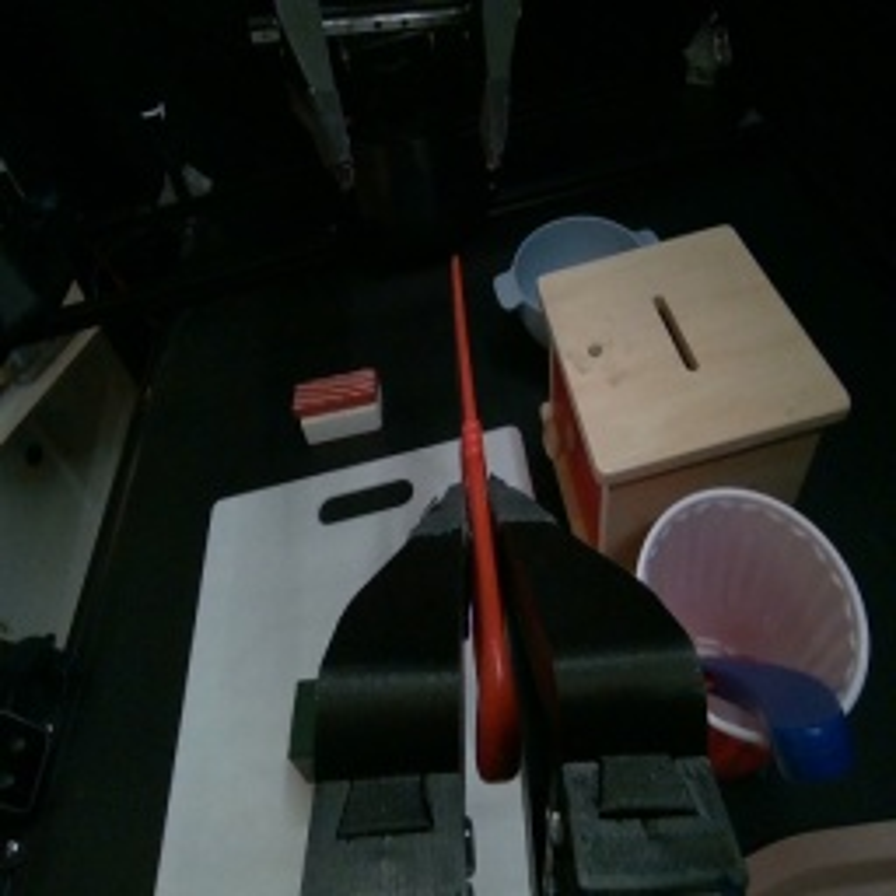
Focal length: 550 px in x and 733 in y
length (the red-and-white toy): 7.4cm
